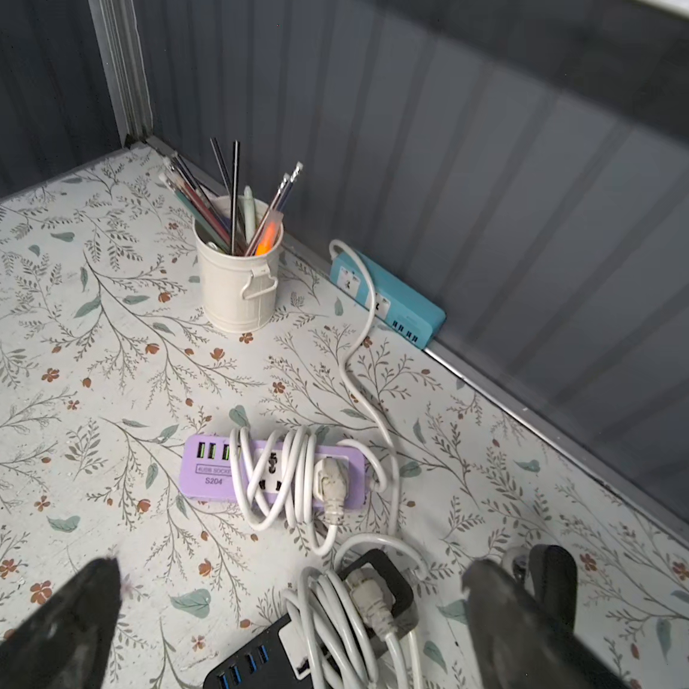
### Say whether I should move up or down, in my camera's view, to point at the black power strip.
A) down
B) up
A

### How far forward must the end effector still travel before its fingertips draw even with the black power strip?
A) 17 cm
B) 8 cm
B

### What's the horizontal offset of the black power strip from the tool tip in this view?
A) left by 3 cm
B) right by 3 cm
A

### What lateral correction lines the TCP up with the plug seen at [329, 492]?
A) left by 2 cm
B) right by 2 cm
B

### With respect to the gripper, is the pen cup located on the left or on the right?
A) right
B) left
B

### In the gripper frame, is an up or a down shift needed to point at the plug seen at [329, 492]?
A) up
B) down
B

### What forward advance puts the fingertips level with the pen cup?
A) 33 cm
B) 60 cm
A

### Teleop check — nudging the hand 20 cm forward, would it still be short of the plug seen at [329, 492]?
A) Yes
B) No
B

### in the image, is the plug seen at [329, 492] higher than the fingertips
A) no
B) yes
B

